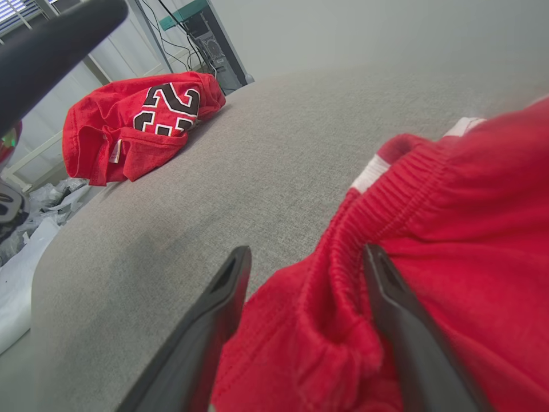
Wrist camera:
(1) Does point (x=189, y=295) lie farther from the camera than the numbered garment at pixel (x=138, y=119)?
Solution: no
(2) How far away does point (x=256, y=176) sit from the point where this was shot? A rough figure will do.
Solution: 24 cm.
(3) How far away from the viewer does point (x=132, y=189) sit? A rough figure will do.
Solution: It's roughly 37 cm from the lens.
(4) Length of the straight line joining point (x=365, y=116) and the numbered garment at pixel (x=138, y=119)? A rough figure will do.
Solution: 28 cm or so.
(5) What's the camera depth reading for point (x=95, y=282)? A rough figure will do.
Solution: Estimated at 25 cm.
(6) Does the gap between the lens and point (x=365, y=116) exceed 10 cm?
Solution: yes
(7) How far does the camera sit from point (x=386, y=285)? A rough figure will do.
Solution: Its depth is about 8 cm.
